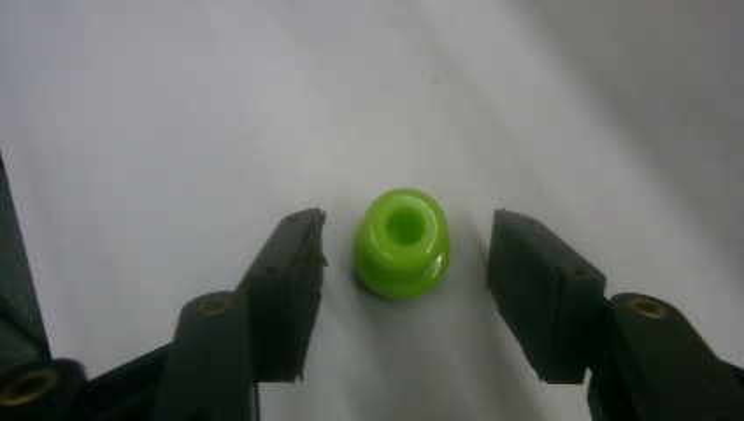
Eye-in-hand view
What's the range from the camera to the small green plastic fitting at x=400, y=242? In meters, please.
Approximately 0.100 m.
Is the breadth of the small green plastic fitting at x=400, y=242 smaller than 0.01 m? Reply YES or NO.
NO.
